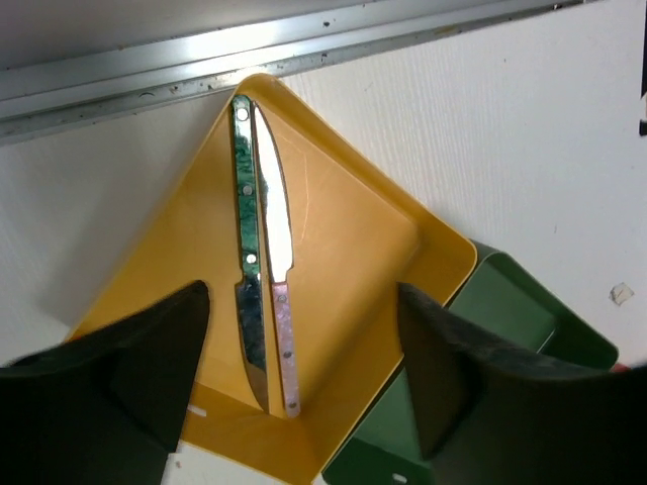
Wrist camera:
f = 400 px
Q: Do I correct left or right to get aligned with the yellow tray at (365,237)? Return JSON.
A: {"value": "right"}
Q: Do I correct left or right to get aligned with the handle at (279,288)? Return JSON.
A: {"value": "left"}
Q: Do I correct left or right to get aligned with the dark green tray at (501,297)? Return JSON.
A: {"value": "right"}
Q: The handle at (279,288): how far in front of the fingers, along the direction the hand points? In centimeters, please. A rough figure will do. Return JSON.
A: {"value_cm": 7}
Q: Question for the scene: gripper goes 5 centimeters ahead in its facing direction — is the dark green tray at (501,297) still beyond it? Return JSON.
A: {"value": true}
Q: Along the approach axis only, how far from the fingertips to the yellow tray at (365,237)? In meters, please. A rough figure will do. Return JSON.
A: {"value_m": 0.11}
